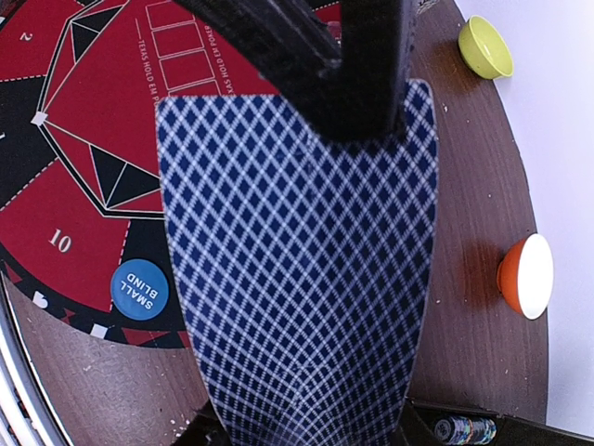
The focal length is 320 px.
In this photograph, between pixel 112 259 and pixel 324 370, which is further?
pixel 112 259

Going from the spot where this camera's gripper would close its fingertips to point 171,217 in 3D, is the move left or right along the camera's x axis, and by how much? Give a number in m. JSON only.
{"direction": "left", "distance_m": 0.027}

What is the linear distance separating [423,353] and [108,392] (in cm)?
32.6

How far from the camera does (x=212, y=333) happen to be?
6.3cm

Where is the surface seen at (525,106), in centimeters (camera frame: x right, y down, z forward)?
(37.8, -19.2, 41.6)

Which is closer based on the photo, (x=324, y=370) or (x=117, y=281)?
(x=324, y=370)

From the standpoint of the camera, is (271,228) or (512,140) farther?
(512,140)

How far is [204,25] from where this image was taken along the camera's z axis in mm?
264

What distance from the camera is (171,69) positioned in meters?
0.25

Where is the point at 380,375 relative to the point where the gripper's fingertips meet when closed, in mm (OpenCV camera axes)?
(18, -17, -23)

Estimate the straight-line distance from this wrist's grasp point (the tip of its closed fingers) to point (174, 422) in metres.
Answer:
0.21

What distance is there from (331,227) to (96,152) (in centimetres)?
24.2

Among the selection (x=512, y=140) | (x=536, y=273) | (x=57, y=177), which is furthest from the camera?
(x=512, y=140)

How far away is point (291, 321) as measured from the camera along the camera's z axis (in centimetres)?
6.6

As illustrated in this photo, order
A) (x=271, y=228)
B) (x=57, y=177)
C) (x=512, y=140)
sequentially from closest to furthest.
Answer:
(x=271, y=228) → (x=57, y=177) → (x=512, y=140)

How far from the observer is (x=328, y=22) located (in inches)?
12.29

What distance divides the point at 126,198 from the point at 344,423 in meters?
0.23

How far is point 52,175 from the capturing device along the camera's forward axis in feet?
0.67

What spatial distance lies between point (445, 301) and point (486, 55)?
0.41 meters

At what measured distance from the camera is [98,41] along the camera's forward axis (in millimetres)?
223

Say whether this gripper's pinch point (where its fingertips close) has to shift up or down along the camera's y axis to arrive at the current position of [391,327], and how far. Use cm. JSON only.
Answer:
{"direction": "up", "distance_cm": 3.0}

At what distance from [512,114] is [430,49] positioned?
0.20 metres

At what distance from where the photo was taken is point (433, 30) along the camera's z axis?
1.306 ft

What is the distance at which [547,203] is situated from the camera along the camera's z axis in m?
0.42

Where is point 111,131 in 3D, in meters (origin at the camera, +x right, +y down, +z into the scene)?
(-0.160, -0.075, 0.225)

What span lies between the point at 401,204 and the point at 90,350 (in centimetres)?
26.4

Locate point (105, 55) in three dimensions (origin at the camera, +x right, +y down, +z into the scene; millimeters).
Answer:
(-182, -152, 225)
